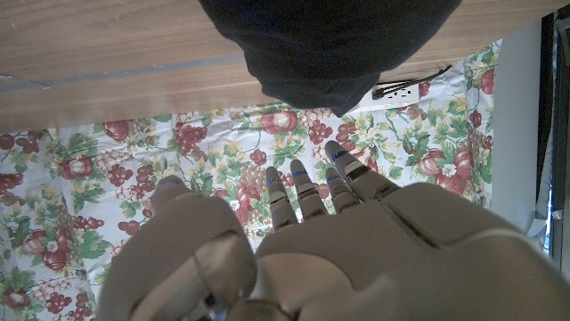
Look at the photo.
How far is pixel (454, 170) from where the picture was taken?
Options: 0.440 m | 1.255 m | 0.885 m | 0.624 m
-> 0.440 m
Would pixel (138, 211) be more than 0.8 m from the camera in this shot?
Options: No | Yes
-> No
Depth order question: does pixel (83, 17) come after pixel (387, 119) going away from the camera?
Options: No | Yes
-> No
Tell me how far into the scene pixel (90, 235) sits, measured from the camera.
Options: 0.271 m | 0.544 m
-> 0.544 m
From pixel (312, 126), how far is pixel (166, 76)?
Options: 0.047 m | 0.089 m | 0.165 m | 0.309 m
-> 0.309 m
What's the camera depth reading for pixel (166, 76)?
Options: 0.278 m | 0.181 m | 0.118 m | 0.077 m
-> 0.278 m
If I'm looking through this camera, how far away is pixel (312, 126)?
Options: 0.239 m | 0.480 m | 0.965 m
-> 0.480 m
I want to know how far pixel (387, 119) is from pixel (138, 211).
Options: 0.984 m | 0.494 m | 1.389 m | 0.697 m
-> 0.697 m
